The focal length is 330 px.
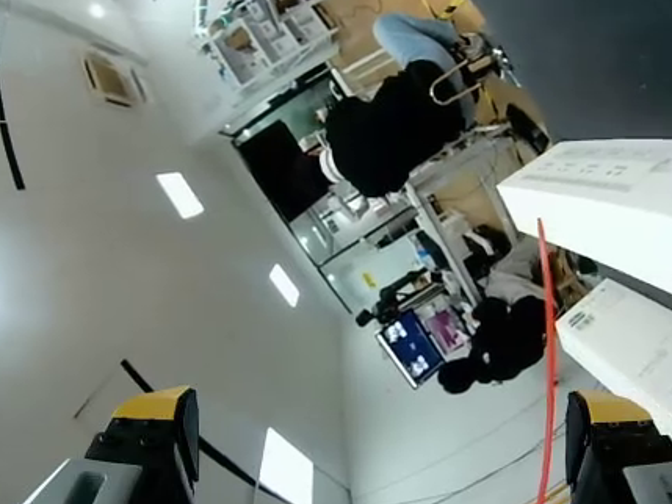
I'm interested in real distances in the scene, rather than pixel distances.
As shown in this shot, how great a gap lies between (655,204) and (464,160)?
1.75 metres

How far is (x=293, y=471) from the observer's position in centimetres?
226.7

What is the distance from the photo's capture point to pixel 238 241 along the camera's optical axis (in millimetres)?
4314

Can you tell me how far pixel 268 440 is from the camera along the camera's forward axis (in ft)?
7.64

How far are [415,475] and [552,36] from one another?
320.1cm

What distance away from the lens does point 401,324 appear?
2.41 metres

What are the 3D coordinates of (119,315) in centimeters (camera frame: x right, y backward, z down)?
(-141.9, -178.2, 39.7)

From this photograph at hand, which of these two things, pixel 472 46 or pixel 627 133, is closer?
pixel 627 133

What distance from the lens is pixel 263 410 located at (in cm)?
256.9

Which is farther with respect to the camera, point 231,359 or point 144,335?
point 231,359

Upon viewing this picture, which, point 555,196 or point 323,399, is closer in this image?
point 555,196

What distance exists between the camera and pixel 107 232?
2.04 m

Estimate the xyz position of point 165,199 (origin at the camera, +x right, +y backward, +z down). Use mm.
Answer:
(-1798, -3094, -536)

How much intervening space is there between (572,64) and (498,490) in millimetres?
2707

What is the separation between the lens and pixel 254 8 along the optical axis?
11.529 ft

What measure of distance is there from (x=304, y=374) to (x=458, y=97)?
3.44 m

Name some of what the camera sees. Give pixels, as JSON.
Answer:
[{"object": "tape", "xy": [550, 388]}]

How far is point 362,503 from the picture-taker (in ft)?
8.09
